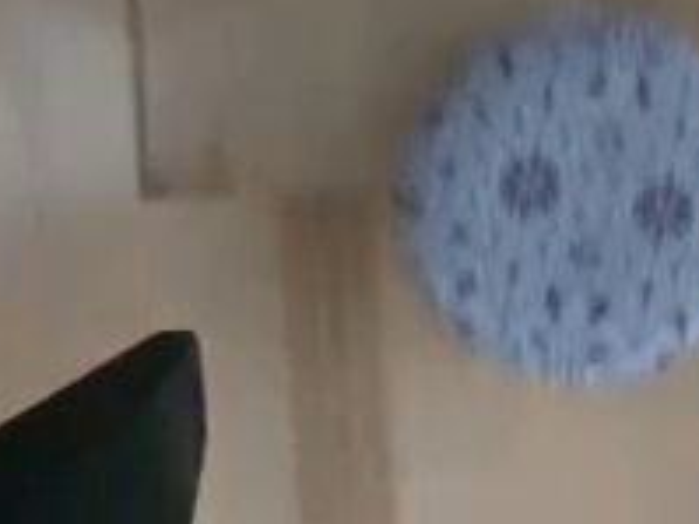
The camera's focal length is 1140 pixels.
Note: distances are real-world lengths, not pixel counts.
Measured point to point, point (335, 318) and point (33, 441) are 142 mm apart.
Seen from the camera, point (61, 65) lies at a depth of 215 mm.
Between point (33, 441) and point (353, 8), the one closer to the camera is point (33, 441).
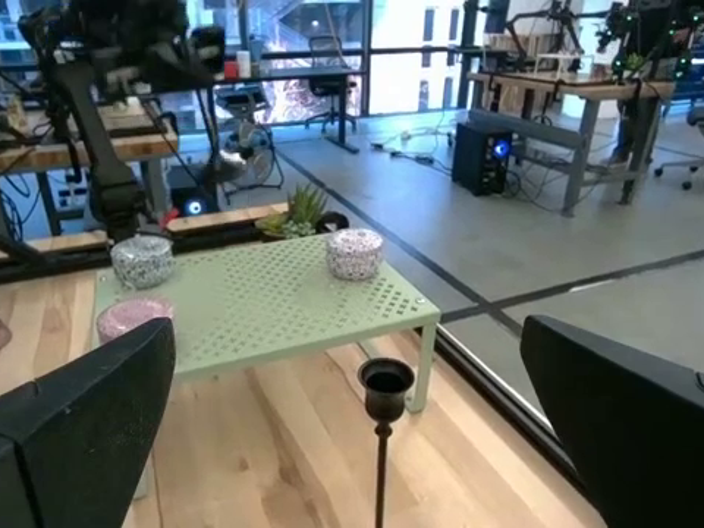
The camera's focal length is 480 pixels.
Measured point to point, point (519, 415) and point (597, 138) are 3604 mm apart.
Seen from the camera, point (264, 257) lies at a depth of 568 mm.
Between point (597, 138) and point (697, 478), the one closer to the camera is point (697, 478).
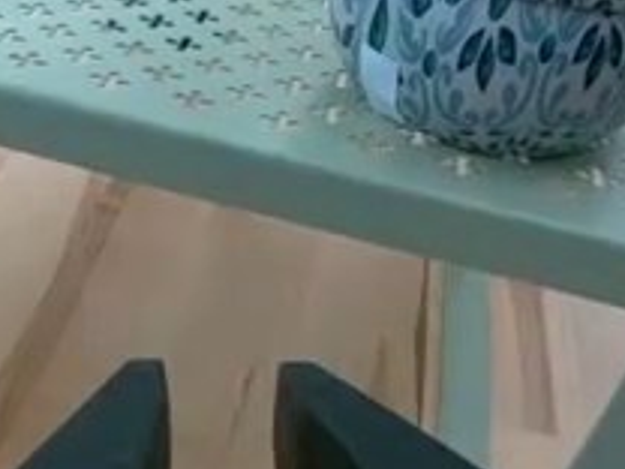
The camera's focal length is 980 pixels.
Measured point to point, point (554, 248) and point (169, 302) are 176 mm apart.
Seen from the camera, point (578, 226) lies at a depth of 150 mm.
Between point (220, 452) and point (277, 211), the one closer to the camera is point (277, 211).
